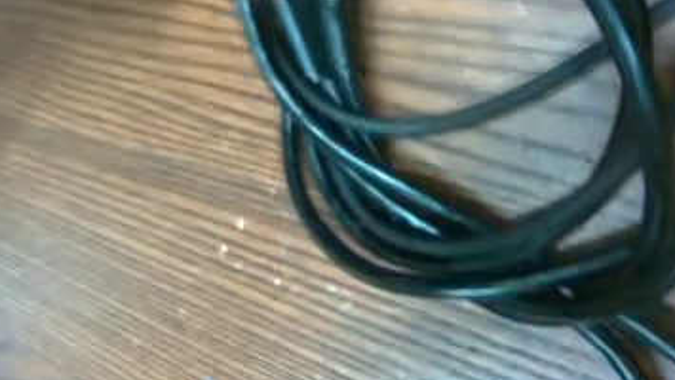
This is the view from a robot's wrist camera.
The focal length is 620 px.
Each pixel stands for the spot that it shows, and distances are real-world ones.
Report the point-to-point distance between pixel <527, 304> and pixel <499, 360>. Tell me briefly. Close to 0.9 inches.
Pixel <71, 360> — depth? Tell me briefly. Roughly 8.6 inches.
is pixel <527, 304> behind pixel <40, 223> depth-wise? nope
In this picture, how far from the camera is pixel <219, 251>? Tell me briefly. Looks like 7.2 inches.
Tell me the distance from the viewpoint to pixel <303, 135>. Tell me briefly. Approximately 6.3 inches.
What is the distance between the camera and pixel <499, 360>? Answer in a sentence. Pixel <499, 360> sits about 5.7 inches away.
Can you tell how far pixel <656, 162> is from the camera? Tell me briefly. Looks like 4.5 inches.
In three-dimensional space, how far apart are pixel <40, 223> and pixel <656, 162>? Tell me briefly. Best guess: 7.8 inches.
